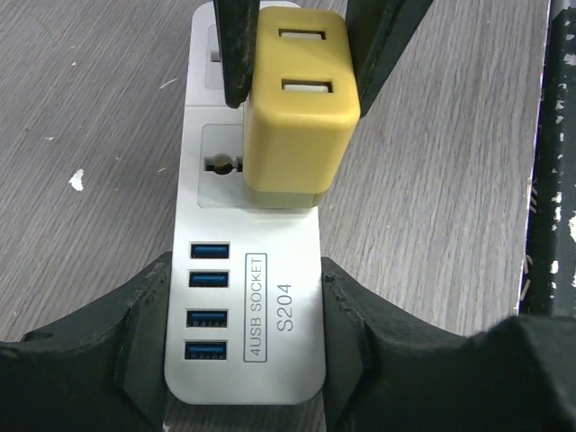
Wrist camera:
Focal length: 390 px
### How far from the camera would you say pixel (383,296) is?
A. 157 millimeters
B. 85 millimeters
A

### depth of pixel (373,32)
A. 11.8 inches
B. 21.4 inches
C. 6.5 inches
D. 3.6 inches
D

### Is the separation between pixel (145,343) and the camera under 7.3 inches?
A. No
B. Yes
B

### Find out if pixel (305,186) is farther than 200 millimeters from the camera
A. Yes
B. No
B

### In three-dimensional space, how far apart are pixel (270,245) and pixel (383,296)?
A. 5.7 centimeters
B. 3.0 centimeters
A

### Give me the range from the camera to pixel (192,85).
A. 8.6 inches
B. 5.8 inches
B

